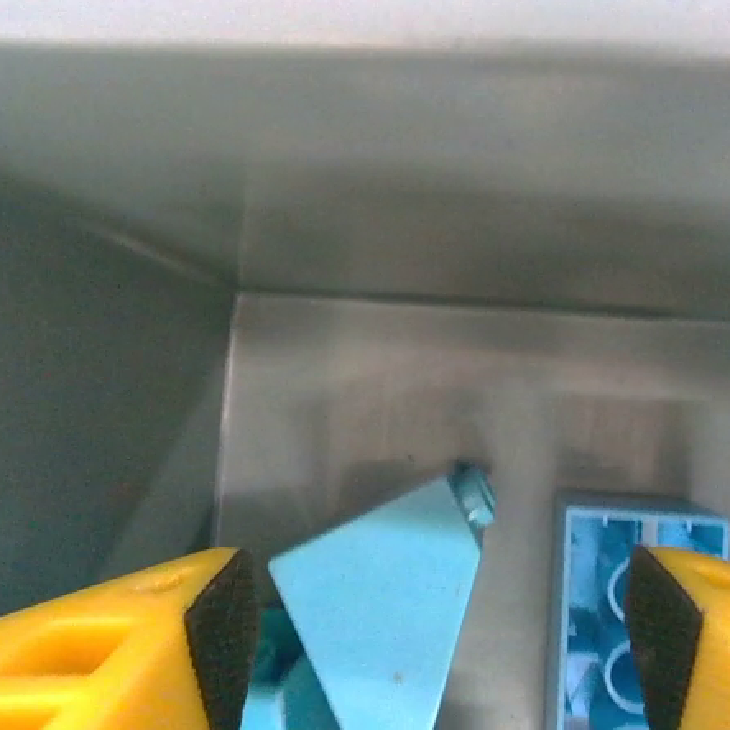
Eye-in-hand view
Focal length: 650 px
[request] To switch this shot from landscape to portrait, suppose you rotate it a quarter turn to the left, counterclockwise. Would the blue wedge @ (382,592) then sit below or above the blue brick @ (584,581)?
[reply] Below.
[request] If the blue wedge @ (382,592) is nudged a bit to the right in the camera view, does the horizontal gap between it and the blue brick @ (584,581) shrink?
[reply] Yes.
